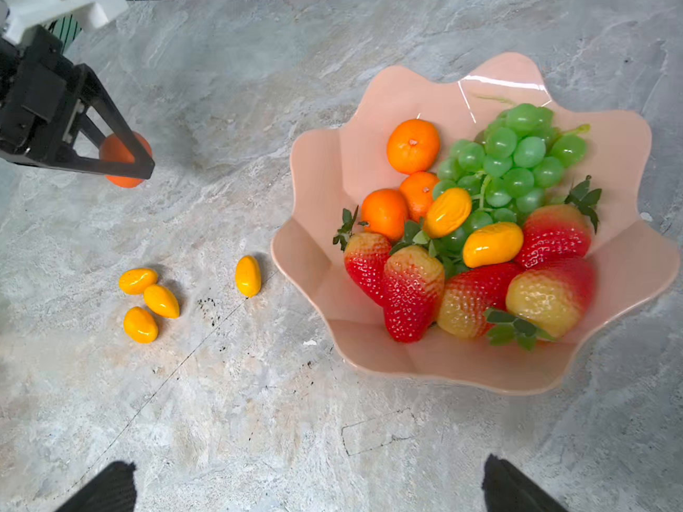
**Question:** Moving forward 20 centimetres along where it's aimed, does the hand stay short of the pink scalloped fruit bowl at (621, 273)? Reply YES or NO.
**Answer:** NO

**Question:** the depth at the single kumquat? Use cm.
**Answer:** About 31.2 centimetres

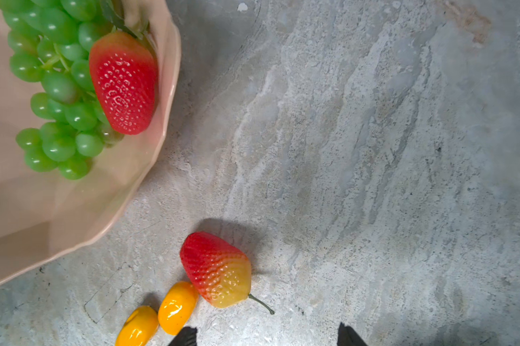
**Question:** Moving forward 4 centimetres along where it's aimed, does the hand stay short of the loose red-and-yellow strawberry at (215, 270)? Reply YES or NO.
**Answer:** YES

